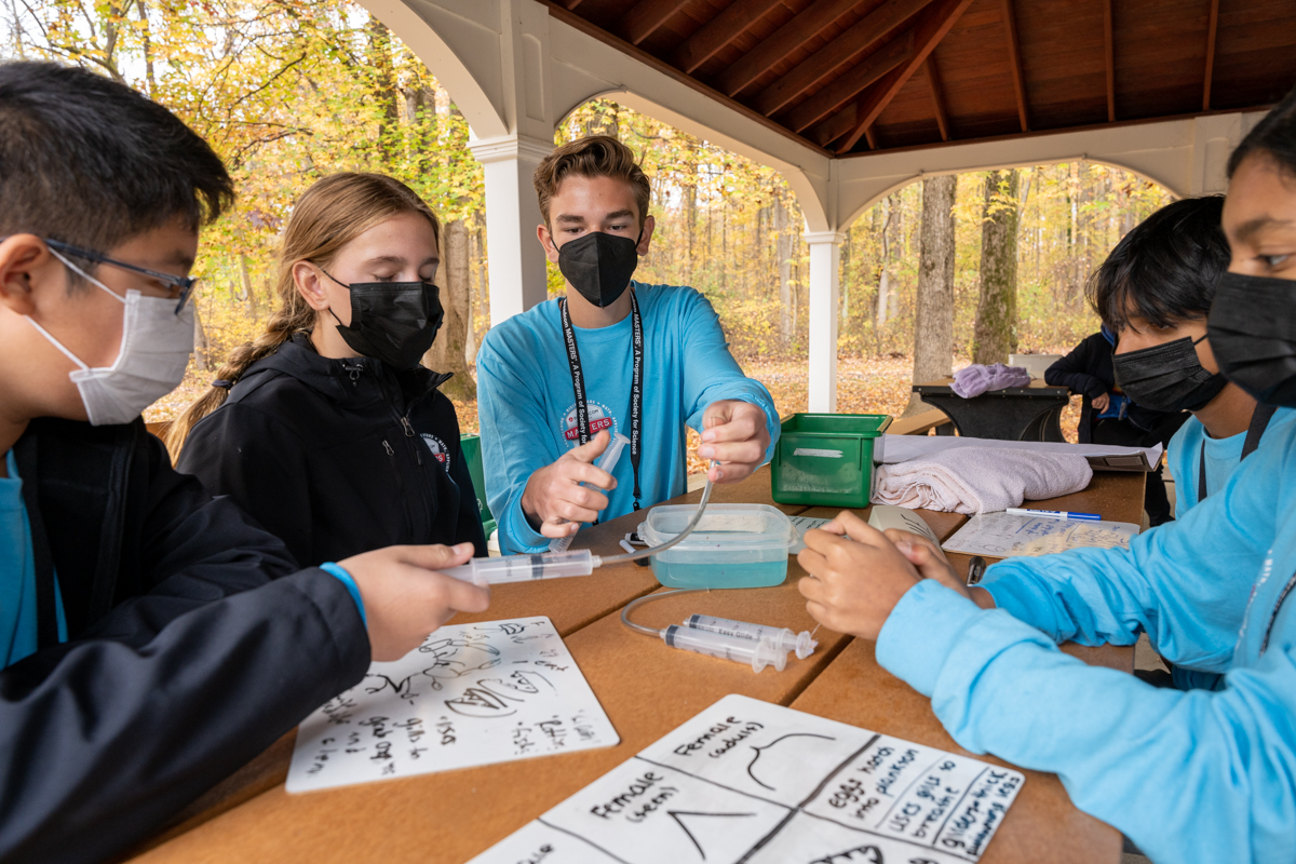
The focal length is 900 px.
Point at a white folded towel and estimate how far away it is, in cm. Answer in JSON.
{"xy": [980, 478], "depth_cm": 132.0}
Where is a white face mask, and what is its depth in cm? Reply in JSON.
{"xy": [135, 356], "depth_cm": 70.1}
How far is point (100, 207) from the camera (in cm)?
66.7
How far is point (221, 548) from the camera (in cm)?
81.3
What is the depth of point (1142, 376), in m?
1.08
